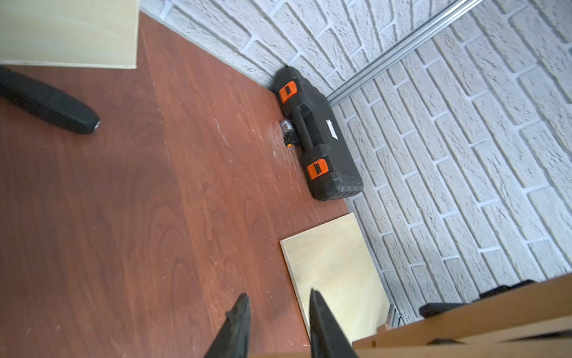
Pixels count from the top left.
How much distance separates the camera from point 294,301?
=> 326 millimetres
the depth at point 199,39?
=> 426 millimetres
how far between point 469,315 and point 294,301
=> 225 millimetres
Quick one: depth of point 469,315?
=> 162 millimetres
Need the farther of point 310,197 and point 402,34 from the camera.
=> point 402,34
